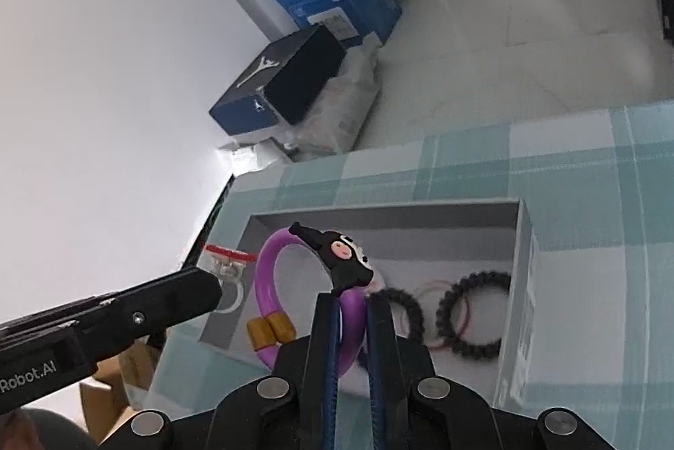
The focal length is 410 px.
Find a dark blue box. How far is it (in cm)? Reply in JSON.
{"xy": [281, 84], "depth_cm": 99.6}
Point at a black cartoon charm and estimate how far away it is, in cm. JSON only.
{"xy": [340, 255], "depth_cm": 12.2}
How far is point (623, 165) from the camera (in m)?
0.21
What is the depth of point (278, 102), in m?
0.99
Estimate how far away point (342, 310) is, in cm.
11.9
